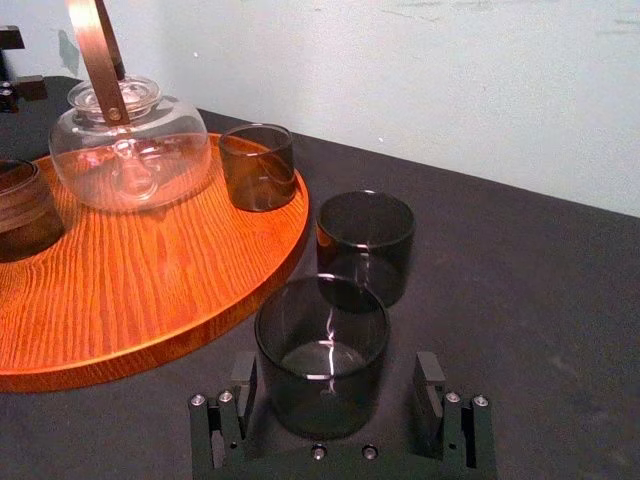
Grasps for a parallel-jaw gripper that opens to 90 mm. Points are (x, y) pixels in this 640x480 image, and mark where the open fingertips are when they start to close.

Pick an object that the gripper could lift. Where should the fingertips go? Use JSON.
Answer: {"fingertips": [[240, 359], [405, 355]]}

